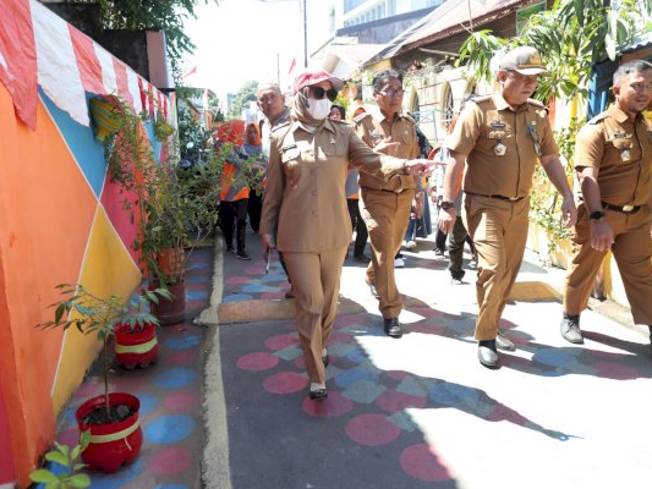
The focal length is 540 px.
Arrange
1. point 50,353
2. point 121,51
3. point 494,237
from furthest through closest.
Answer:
point 121,51 > point 494,237 > point 50,353

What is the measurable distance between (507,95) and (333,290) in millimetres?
1729

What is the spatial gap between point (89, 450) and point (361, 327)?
2.45 meters

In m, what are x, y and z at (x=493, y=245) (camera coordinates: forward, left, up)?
(3.62, -1.11, 0.00)

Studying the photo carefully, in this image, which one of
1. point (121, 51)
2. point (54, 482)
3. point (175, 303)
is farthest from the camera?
point (121, 51)

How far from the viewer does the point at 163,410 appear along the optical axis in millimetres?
3259

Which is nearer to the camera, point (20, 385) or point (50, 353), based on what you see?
point (20, 385)

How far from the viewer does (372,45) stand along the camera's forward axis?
22.3m

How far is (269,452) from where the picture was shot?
9.16ft

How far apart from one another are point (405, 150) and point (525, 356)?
1.92 meters

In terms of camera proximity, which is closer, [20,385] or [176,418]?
[20,385]

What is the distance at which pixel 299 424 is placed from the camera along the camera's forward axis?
120 inches

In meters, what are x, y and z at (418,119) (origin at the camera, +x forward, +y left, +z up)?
(12.63, -2.15, 2.91)

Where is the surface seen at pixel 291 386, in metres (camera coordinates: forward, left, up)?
(3.51, 0.22, -0.92)

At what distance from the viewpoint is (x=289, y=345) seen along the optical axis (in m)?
4.19

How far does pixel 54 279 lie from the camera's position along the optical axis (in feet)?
9.73

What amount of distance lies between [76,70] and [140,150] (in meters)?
1.07

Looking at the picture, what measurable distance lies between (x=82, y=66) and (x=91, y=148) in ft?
2.50

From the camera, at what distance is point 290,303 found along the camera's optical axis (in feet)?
16.2

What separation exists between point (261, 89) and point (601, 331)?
11.7 feet

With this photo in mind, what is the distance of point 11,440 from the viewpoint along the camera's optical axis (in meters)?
2.39

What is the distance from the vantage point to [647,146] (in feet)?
12.5

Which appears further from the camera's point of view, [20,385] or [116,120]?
[116,120]
